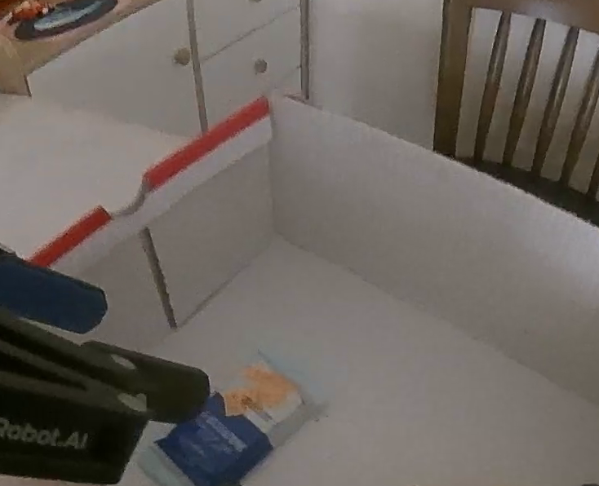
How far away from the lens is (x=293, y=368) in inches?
13.23

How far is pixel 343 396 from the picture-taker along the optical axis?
1.053 ft

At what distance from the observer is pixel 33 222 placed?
1.497 feet

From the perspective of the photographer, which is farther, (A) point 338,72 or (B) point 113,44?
(A) point 338,72

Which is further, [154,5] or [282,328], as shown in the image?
[154,5]

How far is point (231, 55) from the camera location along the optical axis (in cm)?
96.6

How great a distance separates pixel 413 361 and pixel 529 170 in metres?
0.779

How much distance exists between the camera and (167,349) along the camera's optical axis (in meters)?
0.353

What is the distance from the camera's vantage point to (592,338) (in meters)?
0.277

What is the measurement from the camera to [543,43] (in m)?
0.884

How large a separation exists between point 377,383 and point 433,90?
2.802 ft

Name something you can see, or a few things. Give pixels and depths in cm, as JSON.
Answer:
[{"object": "white cabinet", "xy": [232, 31], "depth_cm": 94.2}, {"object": "packet", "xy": [232, 430], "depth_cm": 29.0}, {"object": "box", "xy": [468, 218], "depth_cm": 29.6}]

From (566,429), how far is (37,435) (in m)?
0.278

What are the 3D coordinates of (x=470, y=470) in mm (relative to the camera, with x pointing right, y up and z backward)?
(85, -114, -282)

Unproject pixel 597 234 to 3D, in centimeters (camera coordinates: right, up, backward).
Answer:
(13.1, 0.7, -24.7)

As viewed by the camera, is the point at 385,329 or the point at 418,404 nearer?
the point at 418,404

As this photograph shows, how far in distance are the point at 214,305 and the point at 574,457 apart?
0.230m

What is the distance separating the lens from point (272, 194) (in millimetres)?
388
